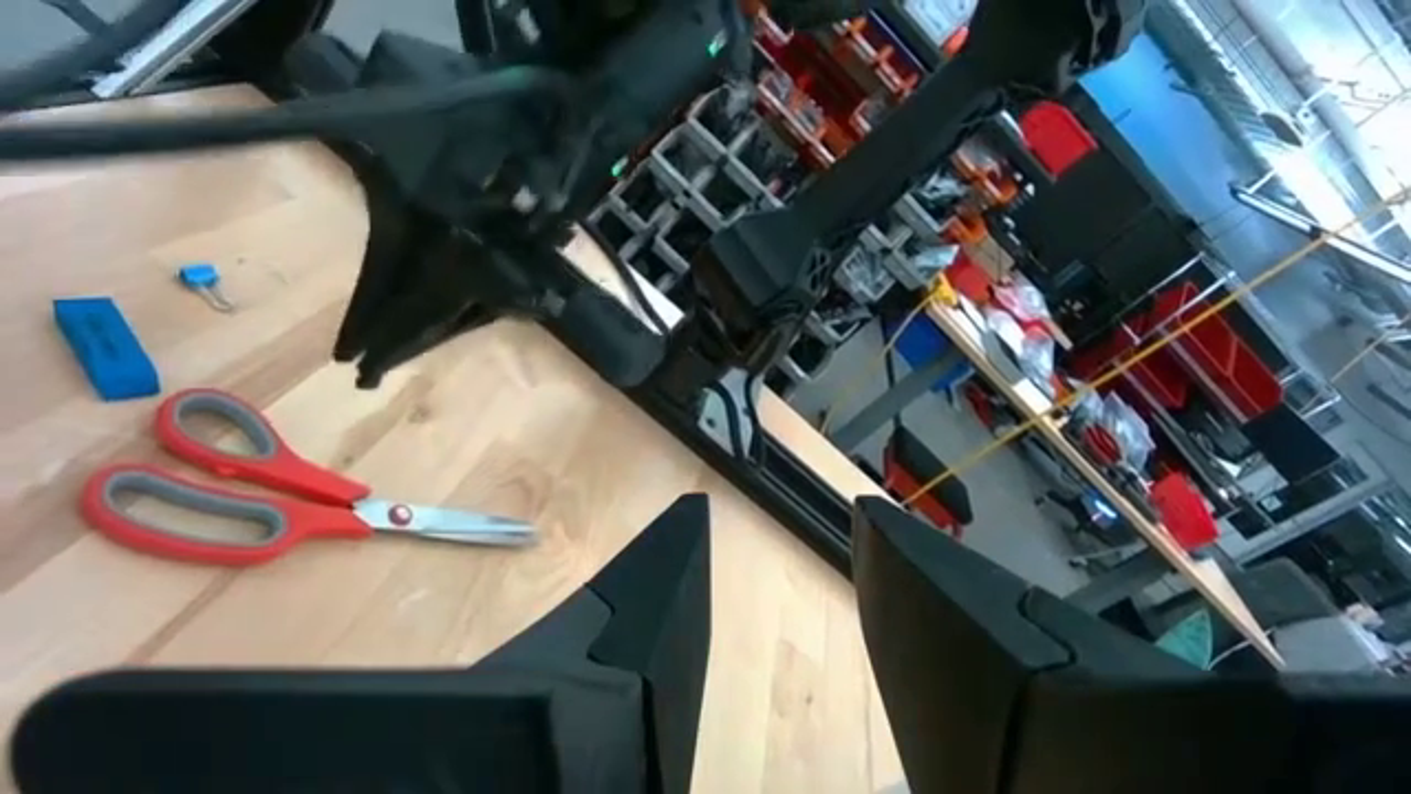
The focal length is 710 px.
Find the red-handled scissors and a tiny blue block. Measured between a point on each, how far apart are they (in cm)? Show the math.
Red-handled scissors: pixel (325, 508), depth ≈ 31.7 cm
Tiny blue block: pixel (100, 338), depth ≈ 29.2 cm
Gap in the image plane ≈ 11.0 cm
Depth gap = 31.7 - 29.2 = 2.5 cm
Distance = √(gap in the image plane² + depth gap²) = √(11.0² + 2.5²) = 11.3 cm
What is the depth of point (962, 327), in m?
2.13
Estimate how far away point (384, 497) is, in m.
0.35
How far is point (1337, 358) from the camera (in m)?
4.47
